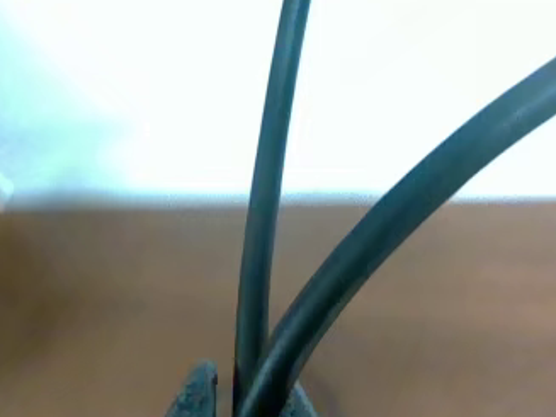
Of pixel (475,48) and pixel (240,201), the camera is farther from pixel (240,201).
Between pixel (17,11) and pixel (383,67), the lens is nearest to pixel (383,67).
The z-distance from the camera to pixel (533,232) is 487 millimeters.
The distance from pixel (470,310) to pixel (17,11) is 559 millimeters.
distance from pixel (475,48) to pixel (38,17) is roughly 457 millimeters
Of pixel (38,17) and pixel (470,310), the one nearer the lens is pixel (470,310).
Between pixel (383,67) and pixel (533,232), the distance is 193 millimeters.
